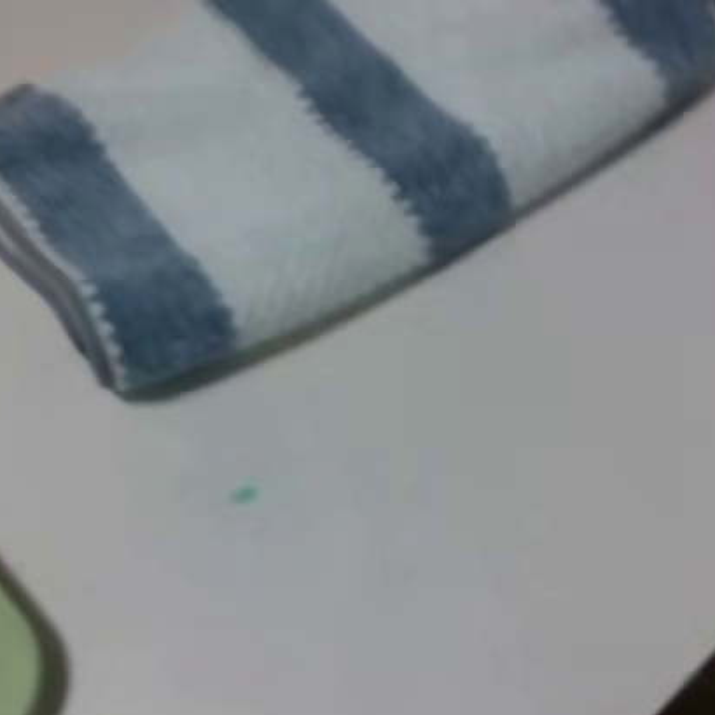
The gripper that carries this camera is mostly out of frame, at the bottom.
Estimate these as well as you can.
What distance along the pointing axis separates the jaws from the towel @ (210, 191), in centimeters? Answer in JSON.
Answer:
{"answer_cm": 35.4}
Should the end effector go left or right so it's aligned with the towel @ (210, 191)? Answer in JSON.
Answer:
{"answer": "left"}
